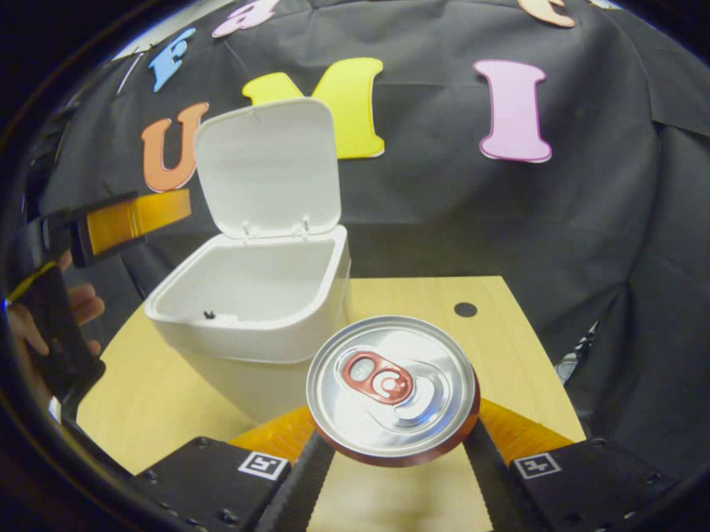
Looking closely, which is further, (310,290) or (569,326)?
(569,326)

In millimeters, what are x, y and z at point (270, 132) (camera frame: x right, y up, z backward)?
(-105, 176, -266)

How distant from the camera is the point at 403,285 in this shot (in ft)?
2.213

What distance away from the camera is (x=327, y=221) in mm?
338

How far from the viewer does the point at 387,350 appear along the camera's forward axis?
0.098 meters

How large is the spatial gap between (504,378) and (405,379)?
41.5 cm

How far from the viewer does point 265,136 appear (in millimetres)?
269

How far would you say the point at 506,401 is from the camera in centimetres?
33.4

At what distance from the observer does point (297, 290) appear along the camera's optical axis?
0.386 metres

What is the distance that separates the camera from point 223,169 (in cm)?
29.7

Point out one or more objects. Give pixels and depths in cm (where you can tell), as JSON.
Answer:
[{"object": "wooden worktop", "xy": [139, 390]}, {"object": "can", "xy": [393, 388], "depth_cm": 8.7}, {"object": "bin", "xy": [256, 323], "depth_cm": 18.8}]

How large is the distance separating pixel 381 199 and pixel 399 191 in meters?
0.045

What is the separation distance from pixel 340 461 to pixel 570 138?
2.712 feet

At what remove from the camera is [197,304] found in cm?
29.3

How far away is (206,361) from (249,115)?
0.305 meters

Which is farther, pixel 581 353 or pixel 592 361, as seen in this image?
pixel 581 353

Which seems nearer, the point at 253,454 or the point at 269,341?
the point at 253,454

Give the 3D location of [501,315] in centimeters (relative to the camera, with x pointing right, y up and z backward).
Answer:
(32.4, -12.6, -52.4)
